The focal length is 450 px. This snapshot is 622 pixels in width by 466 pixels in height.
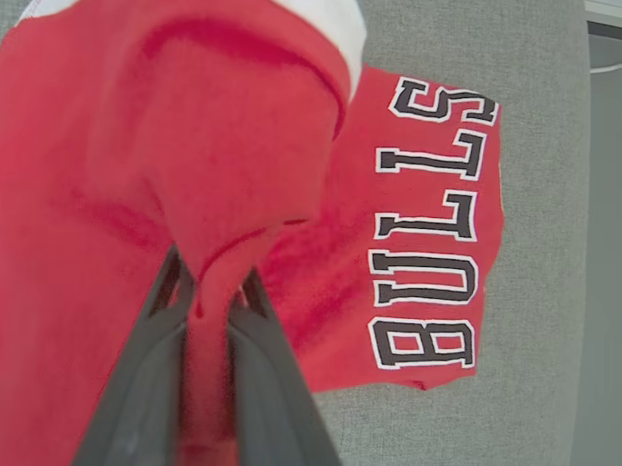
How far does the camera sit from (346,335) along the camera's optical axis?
227mm

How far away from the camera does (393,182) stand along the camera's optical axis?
9.09 inches

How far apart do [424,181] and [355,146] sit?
0.132 ft

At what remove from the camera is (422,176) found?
236mm

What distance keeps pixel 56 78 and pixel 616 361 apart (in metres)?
0.866

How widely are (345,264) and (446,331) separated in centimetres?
6.4

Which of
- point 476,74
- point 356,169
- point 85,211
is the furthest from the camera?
point 476,74

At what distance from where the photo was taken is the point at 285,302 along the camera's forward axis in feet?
0.688

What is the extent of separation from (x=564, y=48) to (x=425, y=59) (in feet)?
0.342

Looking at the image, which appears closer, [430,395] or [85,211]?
[85,211]

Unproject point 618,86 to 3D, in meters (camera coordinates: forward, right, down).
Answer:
(0.763, 0.470, -0.228)

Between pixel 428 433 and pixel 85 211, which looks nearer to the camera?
pixel 85 211

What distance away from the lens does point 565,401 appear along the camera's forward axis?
0.296m

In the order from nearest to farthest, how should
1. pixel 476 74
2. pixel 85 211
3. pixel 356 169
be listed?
pixel 85 211, pixel 356 169, pixel 476 74

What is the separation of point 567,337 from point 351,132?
0.599 feet

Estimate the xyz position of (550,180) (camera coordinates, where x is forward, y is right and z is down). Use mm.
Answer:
(288, 137, -32)

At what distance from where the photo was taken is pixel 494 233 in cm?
25.5

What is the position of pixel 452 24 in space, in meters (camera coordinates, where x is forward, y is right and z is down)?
(0.271, 0.082, -0.122)

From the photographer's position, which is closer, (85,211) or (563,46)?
(85,211)

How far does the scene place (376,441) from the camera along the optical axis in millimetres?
258

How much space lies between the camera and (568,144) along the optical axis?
0.972 ft

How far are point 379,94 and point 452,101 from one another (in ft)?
0.136

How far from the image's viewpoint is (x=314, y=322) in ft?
0.720
